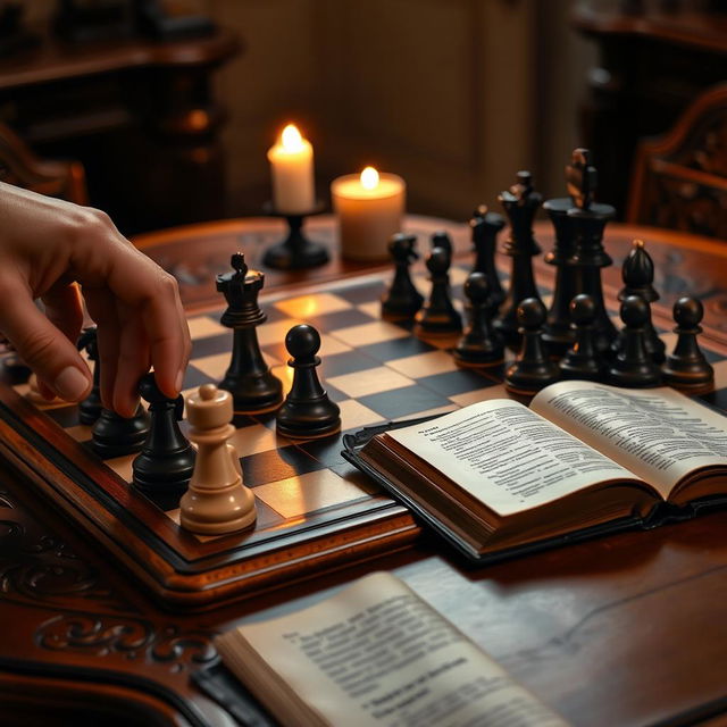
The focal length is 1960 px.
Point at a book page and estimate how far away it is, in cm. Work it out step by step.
Location: (508, 456)
Edge pixels: (387, 433), (633, 478)
Size in the image = √((633 - 387)² + (478 - 433)²) = 250 px
Physical size ≈ 13.0 cm
Distance from the camera = focal length × physical size / size in the image = 1960 × 13.0 / 250 = 101.9 cm
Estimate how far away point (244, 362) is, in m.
1.15
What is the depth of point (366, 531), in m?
0.99
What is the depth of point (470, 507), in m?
0.98
